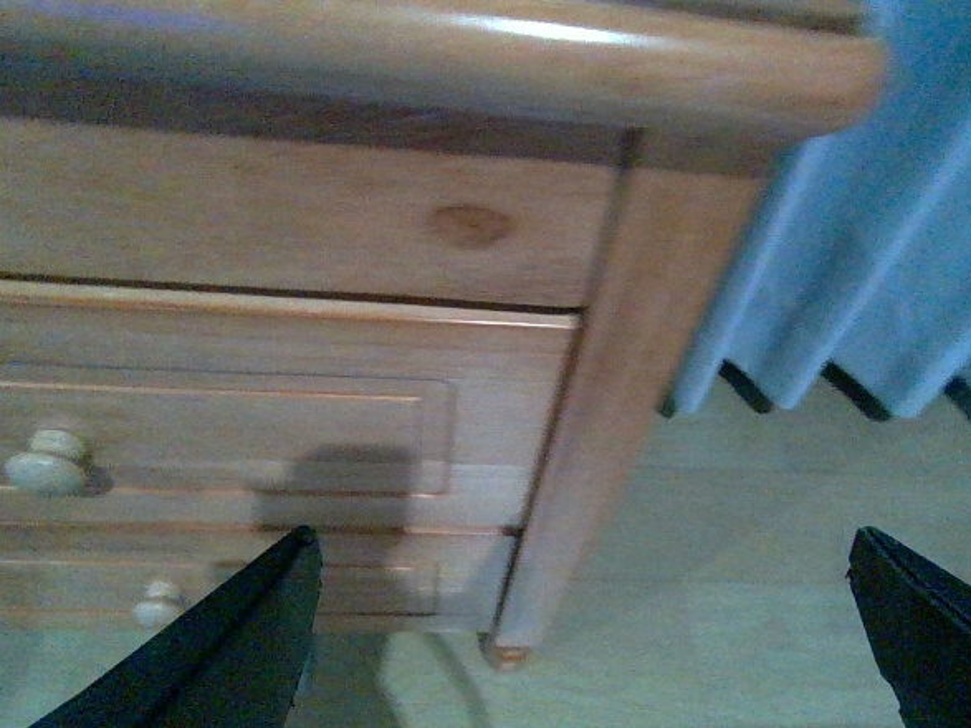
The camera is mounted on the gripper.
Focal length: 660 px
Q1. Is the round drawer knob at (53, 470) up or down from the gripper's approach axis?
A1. down

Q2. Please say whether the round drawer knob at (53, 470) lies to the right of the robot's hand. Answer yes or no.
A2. no

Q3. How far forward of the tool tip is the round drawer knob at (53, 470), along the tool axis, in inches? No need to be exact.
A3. roughly 5 inches

